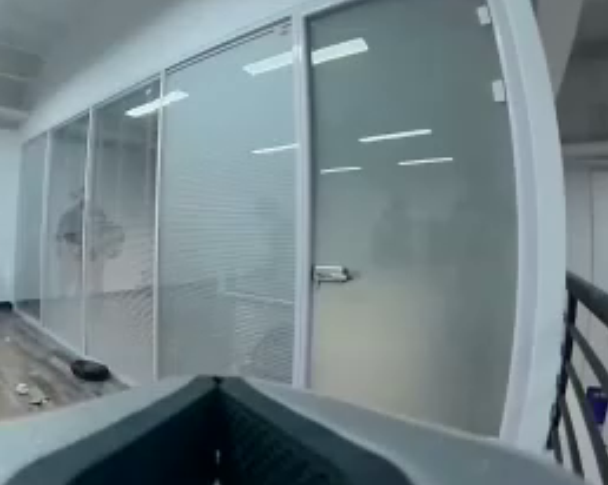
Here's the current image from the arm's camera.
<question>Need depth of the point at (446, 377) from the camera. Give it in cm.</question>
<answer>140.0 centimeters, roughly.</answer>
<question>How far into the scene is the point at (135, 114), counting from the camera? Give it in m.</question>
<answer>Somewhere near 2.300 meters.</answer>
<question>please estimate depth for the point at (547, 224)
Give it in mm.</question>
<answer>I'd say 1182 millimeters.</answer>
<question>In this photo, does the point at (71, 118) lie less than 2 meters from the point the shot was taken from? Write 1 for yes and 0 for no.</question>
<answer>0</answer>
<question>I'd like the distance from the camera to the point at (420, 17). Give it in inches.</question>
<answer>54.7 inches from the camera.</answer>
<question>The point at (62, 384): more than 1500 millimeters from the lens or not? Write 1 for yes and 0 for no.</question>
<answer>1</answer>
